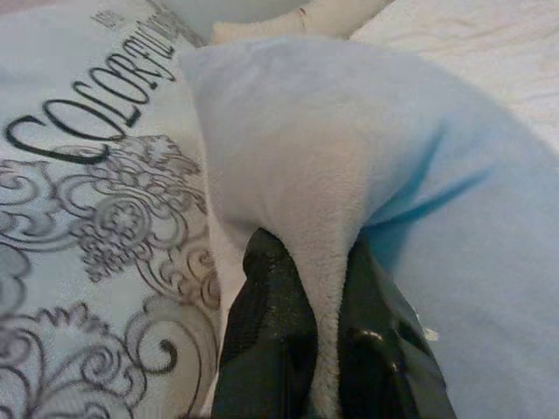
The surface at x=155, y=230 is at a depth of 202 millimetres.
Along the camera's viewing axis, the surface at x=504, y=374 is 89 millimetres out.
Relative to the surface at x=153, y=391, the surface at x=44, y=165 is further back by 40 millimetres.
The camera is separated from the surface at x=117, y=202 by 200 millimetres.
The distance between the lens and the surface at x=435, y=209 is 118 millimetres.
The surface at x=198, y=243 is at a depth of 214 millimetres.
In the real scene, the surface at x=435, y=209 and the surface at x=504, y=374 are separated by 51 millimetres, point to point.
The surface at x=117, y=202 and the surface at x=155, y=230 are 26 millimetres apart.
